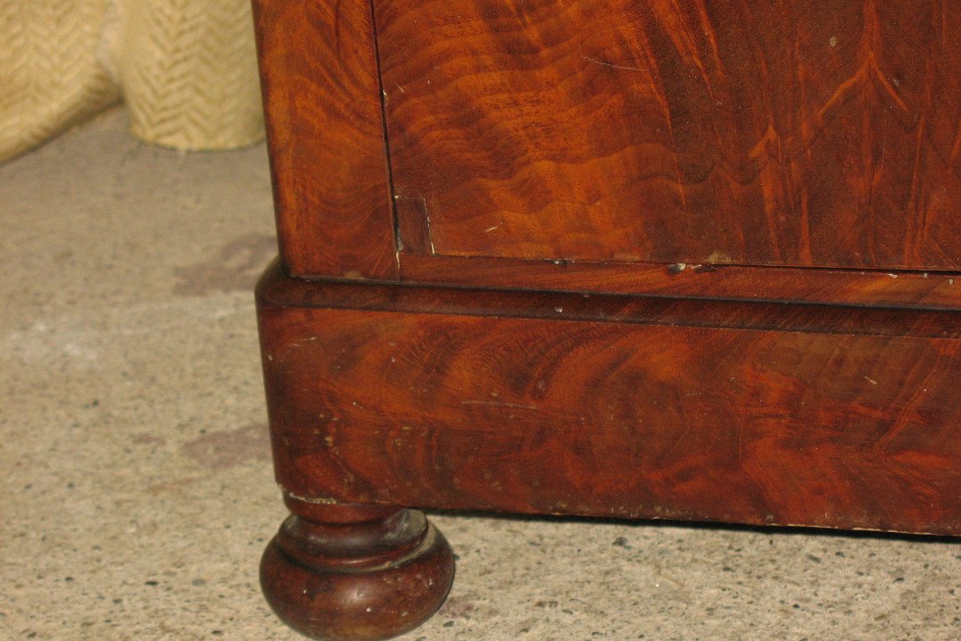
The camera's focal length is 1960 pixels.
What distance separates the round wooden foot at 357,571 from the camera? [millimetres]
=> ~963 millimetres
